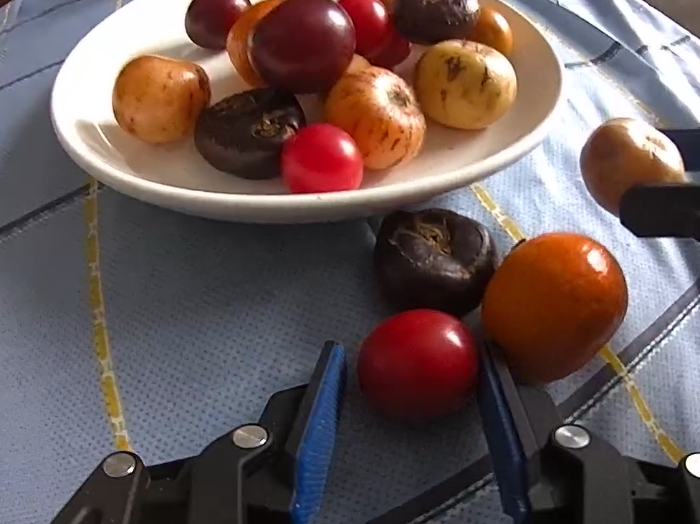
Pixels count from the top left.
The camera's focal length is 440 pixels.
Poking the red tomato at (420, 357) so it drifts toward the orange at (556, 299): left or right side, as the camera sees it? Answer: left
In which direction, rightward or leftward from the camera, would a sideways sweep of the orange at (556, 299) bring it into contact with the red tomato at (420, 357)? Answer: leftward
